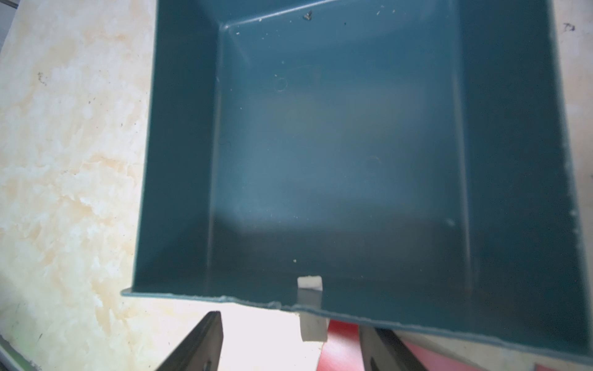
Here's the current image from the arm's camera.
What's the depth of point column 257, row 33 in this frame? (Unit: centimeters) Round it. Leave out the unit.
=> 17
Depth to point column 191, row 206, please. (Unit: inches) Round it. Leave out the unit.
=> 6
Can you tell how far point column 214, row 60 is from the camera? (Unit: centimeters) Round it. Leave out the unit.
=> 17
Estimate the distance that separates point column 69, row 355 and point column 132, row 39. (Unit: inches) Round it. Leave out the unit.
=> 12
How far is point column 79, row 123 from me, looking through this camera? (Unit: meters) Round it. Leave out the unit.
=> 0.23
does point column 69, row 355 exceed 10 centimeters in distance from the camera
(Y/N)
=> Y.
